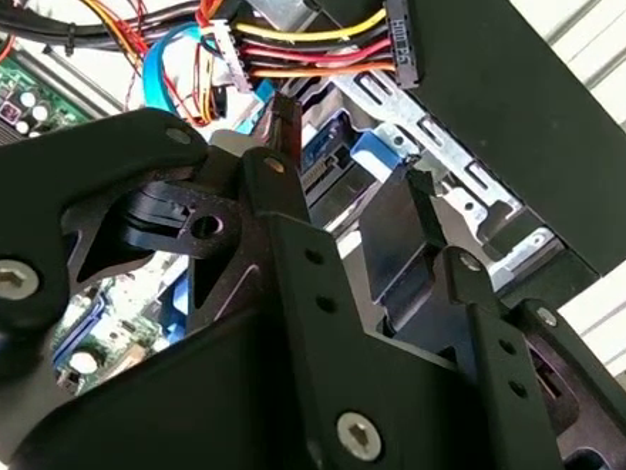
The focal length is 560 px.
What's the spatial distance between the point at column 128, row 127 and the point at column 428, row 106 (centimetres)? about 9.5 centimetres
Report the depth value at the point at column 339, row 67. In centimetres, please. about 15.0 centimetres
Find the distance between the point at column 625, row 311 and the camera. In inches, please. about 16.9 inches
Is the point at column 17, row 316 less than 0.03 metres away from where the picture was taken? no
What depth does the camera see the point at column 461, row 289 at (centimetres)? about 11.3 centimetres
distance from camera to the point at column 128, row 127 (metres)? about 0.100 metres
